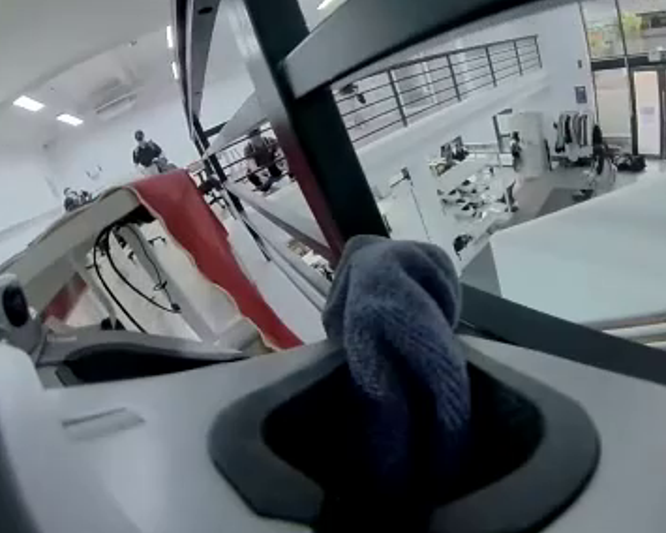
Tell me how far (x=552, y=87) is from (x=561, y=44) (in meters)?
1.068

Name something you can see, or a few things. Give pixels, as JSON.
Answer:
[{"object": "dark cloth", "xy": [400, 316]}]

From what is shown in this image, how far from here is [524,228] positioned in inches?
65.05

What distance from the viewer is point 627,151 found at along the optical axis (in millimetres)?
3777

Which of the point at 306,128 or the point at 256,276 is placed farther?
the point at 256,276

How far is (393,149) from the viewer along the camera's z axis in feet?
9.890

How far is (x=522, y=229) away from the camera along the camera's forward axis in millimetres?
1672

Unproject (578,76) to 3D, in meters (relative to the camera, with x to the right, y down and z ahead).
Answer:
(5.187, -4.009, 3.654)

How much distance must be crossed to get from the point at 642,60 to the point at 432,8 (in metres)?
7.377

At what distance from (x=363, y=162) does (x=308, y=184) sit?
9.557ft

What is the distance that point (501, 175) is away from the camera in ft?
14.767

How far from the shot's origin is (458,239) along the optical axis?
440.6cm

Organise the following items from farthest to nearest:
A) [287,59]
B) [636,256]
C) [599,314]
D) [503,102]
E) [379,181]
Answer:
[503,102] > [379,181] > [599,314] > [636,256] > [287,59]

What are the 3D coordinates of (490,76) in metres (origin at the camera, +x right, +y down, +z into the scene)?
(2.679, -3.362, 3.724)

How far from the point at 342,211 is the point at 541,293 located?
90.40 inches

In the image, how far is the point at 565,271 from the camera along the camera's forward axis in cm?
152.9

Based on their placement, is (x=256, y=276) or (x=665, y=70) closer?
(x=256, y=276)

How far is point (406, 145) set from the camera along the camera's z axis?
306.4cm
